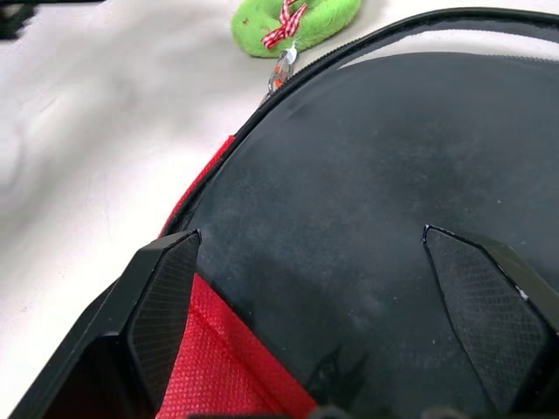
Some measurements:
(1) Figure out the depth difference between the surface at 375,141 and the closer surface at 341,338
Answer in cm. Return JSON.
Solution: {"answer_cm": 2.7}
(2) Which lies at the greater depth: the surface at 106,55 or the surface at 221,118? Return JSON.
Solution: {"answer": "surface at 106,55"}
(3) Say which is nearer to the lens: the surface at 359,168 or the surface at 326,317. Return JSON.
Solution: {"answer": "surface at 326,317"}
